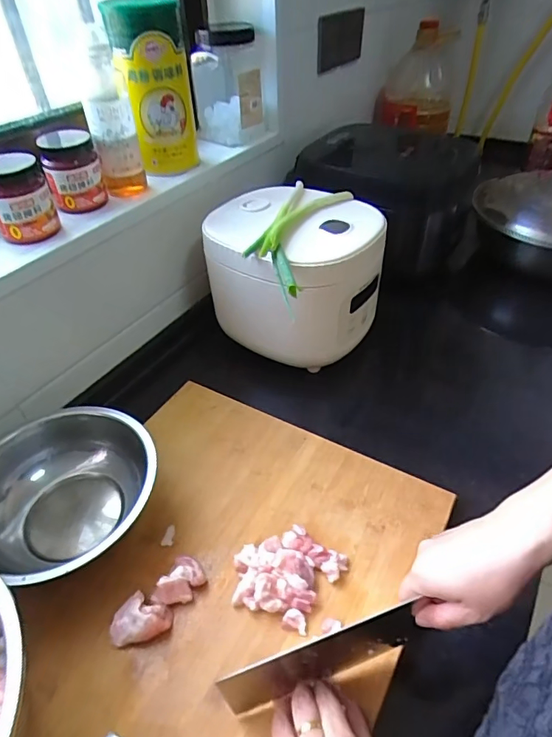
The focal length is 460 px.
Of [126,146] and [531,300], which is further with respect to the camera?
[531,300]

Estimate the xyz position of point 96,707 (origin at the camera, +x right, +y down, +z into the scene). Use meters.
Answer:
(-0.150, 0.282, 0.384)

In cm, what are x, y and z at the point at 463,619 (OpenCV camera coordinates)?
(13.6, 18.1, 33.3)

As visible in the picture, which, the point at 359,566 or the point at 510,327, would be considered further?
the point at 510,327

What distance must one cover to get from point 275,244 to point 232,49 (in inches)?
16.06

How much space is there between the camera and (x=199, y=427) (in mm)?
606

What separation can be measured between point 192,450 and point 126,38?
54.1 centimetres

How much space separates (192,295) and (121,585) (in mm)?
453

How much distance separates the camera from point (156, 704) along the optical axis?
38.4 centimetres

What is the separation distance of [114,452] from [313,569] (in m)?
0.263

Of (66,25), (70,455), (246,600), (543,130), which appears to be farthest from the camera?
(543,130)

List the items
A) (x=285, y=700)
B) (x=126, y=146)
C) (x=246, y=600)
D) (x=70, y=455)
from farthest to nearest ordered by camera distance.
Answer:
(x=126, y=146)
(x=70, y=455)
(x=246, y=600)
(x=285, y=700)

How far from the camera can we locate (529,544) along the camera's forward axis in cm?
31.2

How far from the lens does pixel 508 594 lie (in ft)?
1.035

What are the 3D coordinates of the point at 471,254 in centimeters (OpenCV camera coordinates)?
(38.6, -22.5, 90.9)

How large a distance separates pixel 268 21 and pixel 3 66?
417 millimetres

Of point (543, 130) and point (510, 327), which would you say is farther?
point (543, 130)

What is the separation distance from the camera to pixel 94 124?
22.97 inches

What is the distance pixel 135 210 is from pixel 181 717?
0.558 meters

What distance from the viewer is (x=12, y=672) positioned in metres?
0.323

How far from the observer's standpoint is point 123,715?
378 millimetres

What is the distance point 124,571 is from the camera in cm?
46.7

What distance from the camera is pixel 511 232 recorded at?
2.494 feet
